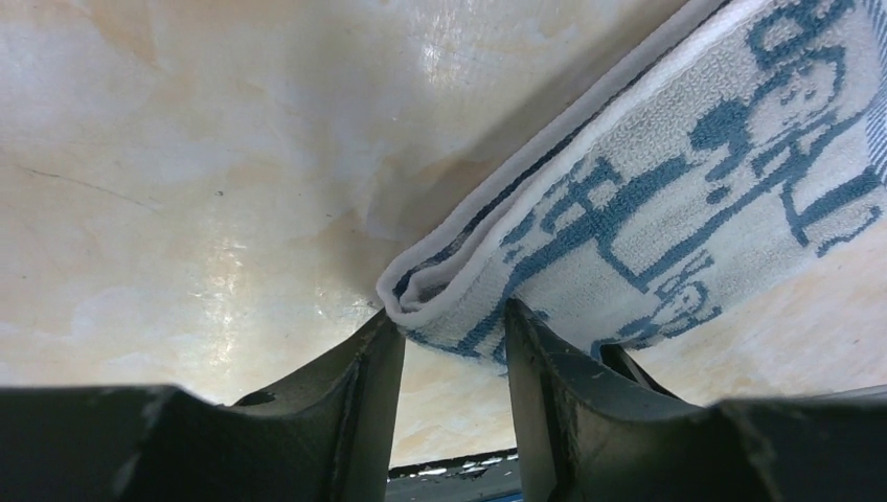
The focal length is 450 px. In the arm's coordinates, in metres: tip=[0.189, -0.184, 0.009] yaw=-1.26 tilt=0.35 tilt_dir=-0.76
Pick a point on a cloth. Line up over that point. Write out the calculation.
Cloth: at (697, 182)
Where the gripper would land: (450, 309)
Offset right in the image ≈ 0.070 m
Offset up in the image ≈ 0.044 m
Image right, in the arm's axes = (cos(yaw), sin(yaw)) = (cos(-1.26), sin(-1.26)) = (0.306, -0.952)
Image up, in the arm's axes = (-sin(yaw), cos(yaw)) = (0.952, 0.306)
Move = offset right × image right + offset up × image up = 0.070 × (0.306, -0.952) + 0.044 × (0.952, 0.306) = (0.063, -0.053) m
Goal = tip + move = (0.189, -0.184) + (0.063, -0.053) = (0.252, -0.237) m
Distance to move = √(0.063² + (-0.053)²) = 0.082 m
Lined up before the move (within 0.02 m)? 0.082 ≥ 0.02, so no
